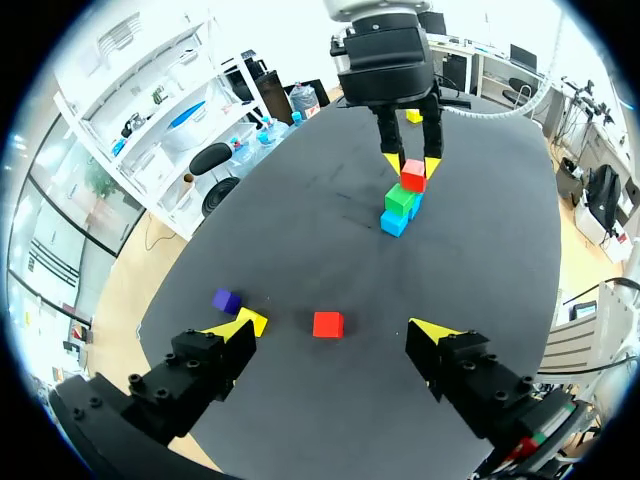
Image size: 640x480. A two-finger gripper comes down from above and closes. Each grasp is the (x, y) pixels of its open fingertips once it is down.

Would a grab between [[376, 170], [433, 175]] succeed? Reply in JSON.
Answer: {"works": false, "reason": "misses"}

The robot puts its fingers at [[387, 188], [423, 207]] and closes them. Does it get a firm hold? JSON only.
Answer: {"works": true}

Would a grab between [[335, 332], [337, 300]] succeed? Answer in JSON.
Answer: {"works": false, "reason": "finger_hits_object"}

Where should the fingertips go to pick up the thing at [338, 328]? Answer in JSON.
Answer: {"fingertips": [[310, 326], [351, 326]]}

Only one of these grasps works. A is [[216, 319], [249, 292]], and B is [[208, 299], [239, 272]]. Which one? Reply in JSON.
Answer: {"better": "A", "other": "misses"}

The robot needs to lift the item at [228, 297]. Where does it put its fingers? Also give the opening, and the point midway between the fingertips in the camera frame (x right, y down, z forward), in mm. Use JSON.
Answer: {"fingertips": [[223, 320], [236, 285]], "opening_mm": 61, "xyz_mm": [-159, 94, 299]}

